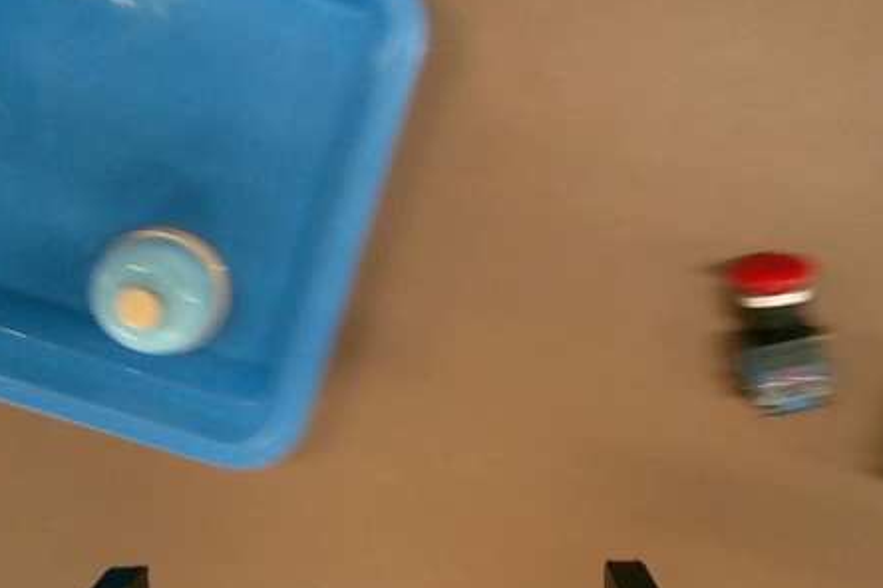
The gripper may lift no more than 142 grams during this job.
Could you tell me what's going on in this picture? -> A slightly blurry view from above shows a blue tray holding a round pale-blue object, with a small dark item with a red top lying on a brown surface to the right.
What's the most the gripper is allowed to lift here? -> 142 grams
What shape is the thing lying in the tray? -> Round
What is the depth gap between the gripper fingertips and the tray seen at (8,56), along the approach direction only? Use cm. Format: JSON -> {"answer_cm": 23.4}
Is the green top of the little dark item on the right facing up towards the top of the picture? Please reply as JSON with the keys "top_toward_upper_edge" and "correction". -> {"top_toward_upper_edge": true, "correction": "The top is red, not green."}
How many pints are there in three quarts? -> Six pints
